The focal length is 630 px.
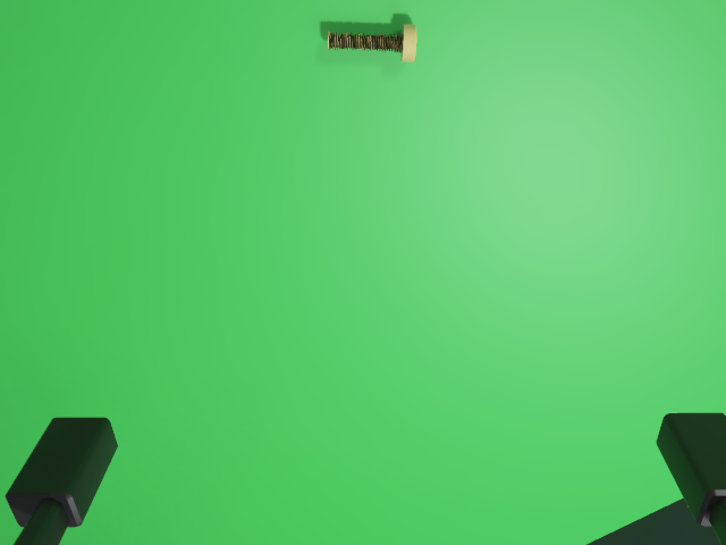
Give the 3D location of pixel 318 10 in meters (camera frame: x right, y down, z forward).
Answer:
(-0.019, -0.113, 0.271)

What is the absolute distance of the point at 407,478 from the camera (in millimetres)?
425

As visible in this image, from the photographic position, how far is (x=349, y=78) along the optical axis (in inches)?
11.27

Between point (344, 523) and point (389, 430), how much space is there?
0.097 meters

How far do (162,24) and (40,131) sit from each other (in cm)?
8.2

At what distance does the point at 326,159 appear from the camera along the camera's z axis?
30.6 cm

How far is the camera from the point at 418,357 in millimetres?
370

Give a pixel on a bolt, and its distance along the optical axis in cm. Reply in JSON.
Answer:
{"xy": [378, 42], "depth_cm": 26.8}

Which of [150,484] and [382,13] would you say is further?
[150,484]

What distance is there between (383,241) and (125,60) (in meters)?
0.149

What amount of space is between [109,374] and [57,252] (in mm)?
84

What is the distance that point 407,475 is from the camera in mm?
423

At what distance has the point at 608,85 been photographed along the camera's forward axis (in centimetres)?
28.7

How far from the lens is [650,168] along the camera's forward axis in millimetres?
308

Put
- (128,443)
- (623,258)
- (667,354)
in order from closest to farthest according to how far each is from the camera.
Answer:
(623,258) < (667,354) < (128,443)

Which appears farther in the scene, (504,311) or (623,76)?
(504,311)

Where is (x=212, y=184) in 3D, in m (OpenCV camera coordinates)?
(-0.075, -0.044, 0.314)

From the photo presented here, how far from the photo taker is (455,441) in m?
0.406
